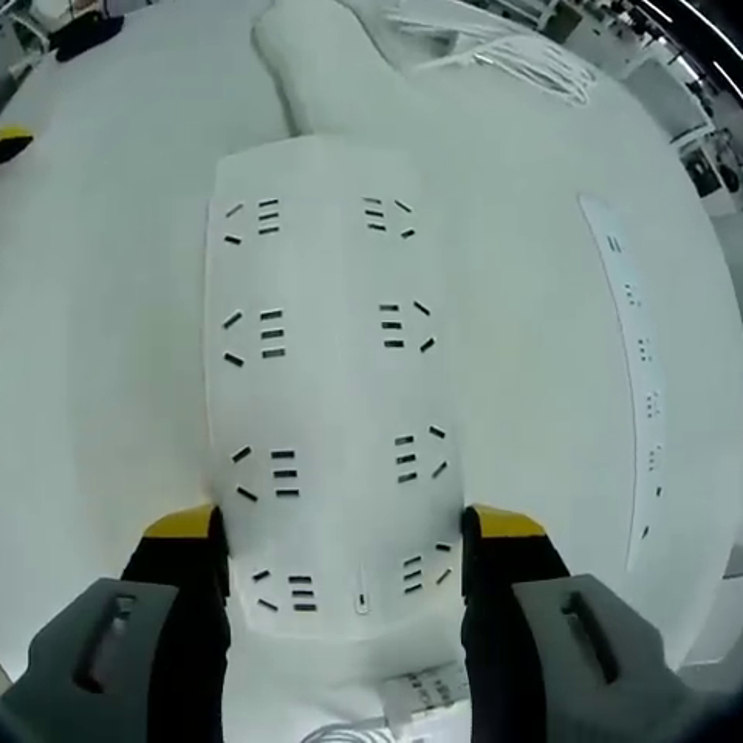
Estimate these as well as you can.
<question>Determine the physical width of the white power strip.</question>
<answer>About 9.0 centimeters</answer>
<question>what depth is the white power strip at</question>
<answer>About 11.0 centimeters</answer>
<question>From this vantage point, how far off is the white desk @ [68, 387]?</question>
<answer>About 11.7 centimeters</answer>
